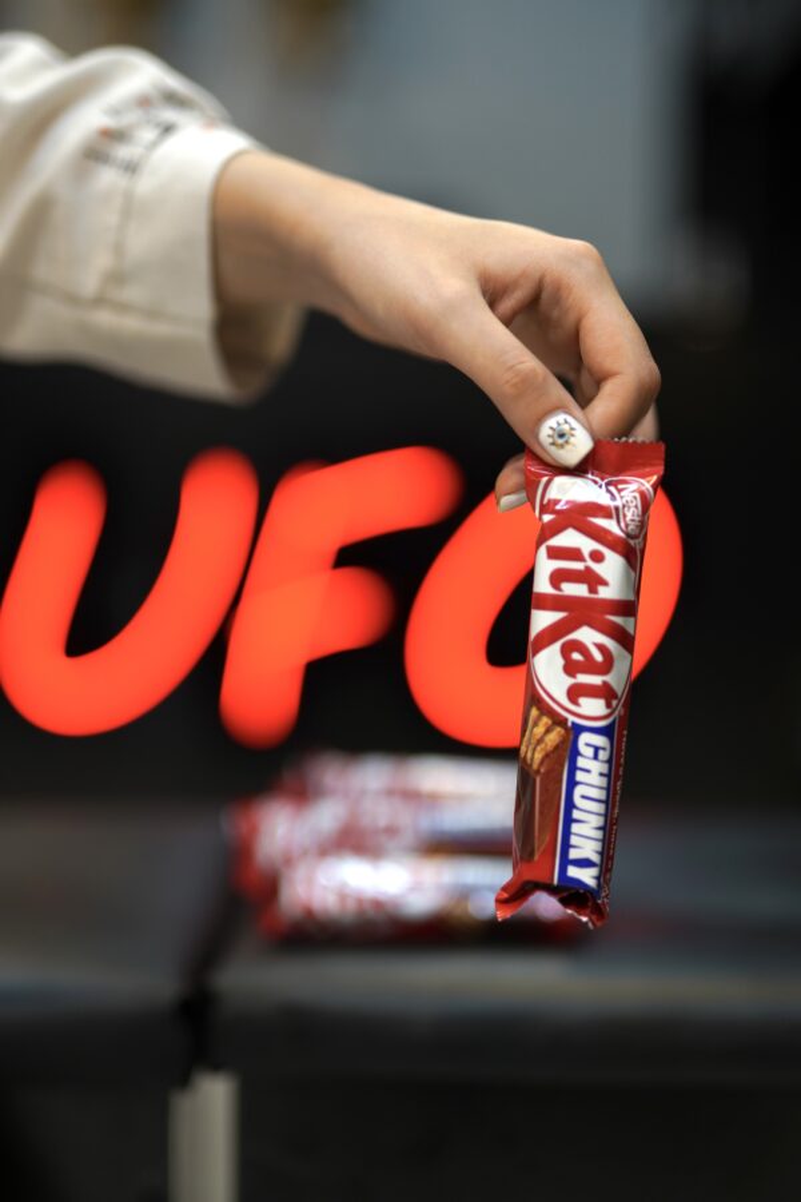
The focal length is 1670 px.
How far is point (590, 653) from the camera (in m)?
0.509
